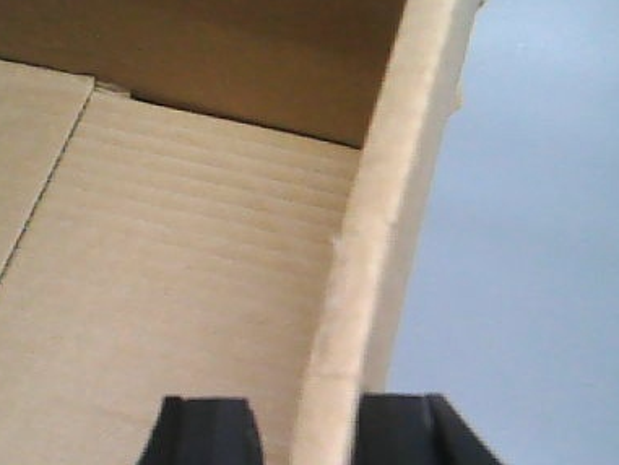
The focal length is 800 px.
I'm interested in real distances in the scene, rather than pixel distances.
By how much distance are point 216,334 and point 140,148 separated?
90 mm

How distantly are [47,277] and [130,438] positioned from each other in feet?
0.240

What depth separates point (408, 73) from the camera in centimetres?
11.2

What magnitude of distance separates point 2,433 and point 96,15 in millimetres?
159

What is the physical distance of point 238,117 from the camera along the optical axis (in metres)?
0.339

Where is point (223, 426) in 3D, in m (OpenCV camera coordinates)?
(-0.011, 0.024, 0.098)

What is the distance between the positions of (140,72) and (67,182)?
5.6cm

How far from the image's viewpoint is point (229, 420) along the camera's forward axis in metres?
0.099

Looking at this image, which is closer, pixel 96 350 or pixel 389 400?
pixel 389 400

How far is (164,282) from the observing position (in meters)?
0.313

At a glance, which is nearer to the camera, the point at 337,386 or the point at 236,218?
the point at 337,386

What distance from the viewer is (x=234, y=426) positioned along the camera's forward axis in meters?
0.098

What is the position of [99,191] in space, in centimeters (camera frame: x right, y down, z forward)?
(-8.8, -1.7, 33.4)

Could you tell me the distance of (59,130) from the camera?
1.137ft

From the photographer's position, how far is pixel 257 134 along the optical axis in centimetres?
33.8

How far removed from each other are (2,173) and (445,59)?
0.269m

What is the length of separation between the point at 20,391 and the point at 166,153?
0.111 m

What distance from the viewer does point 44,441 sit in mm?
286

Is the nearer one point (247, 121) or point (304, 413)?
point (304, 413)

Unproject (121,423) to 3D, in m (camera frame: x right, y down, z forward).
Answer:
(-0.068, 0.069, 0.291)

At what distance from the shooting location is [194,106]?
34.0 cm
